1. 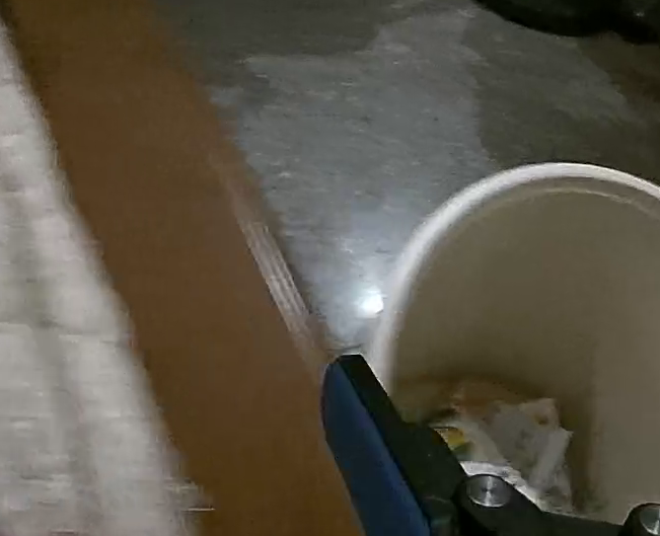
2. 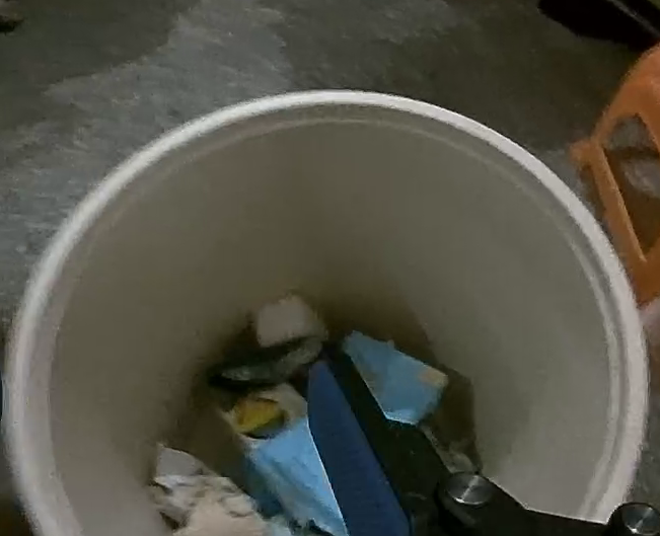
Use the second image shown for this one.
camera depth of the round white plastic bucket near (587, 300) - 27.4 cm.
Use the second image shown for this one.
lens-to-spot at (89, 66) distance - 84.3 cm.
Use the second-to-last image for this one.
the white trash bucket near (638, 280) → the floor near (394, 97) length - 56.4 cm.
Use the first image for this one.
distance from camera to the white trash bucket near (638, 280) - 37.5 cm.
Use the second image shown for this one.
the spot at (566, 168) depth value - 74.0 cm.
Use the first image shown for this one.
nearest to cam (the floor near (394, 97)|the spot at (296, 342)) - The spot at (296, 342).
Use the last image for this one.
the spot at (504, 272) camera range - 33.5 cm.
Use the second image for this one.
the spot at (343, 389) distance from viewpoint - 10.8 cm.
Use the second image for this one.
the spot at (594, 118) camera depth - 77.9 cm.
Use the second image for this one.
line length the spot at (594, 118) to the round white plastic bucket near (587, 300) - 59.8 cm.
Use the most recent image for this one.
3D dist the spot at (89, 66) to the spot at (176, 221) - 65.6 cm.
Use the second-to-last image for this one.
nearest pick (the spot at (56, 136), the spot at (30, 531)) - The spot at (30, 531).
